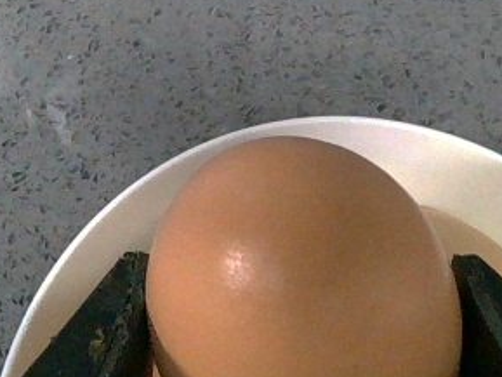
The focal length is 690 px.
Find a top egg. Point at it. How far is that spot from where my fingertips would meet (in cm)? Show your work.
Where the fingertips would meet: pixel (283, 278), depth: about 10.0 cm
Top egg: pixel (303, 297), depth: about 7.8 cm
Forward = object depth - fingertip depth = 7.8 - 10.0 = -2.2 cm
Right of the fingertips: about 0.0 cm
Down from the fingertips: about -0.3 cm
Distance = sqrt(forward^2 + right^2 + down^2) = sqrt((-2.2)^2 + 0.0^2 + (-0.3)^2) = 2.2 cm
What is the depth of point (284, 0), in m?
0.221
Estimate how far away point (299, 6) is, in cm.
22.0
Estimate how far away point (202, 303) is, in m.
0.081
